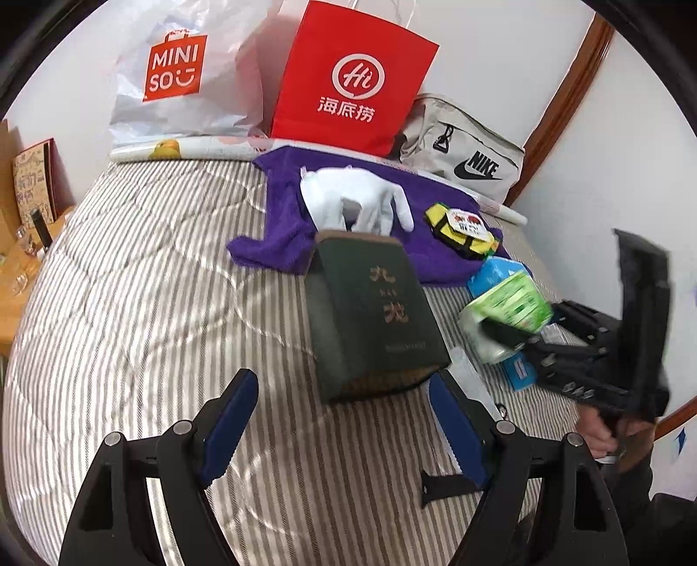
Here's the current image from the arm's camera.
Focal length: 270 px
The distance of the red paper bag seen at (353, 79) from the yellow pouch seen at (462, 227) is about 29cm.
The z-distance from the camera to the red paper bag seen at (353, 79) is 32cm.
Relative to the camera, the grey Nike bag seen at (466, 153) sits at a depth of 44cm.
In this image, the depth of the dark green box seen at (370, 305) is roughly 17cm.
In this image, the yellow pouch seen at (462, 227) is behind the purple towel seen at (283, 235) by roughly 12cm.
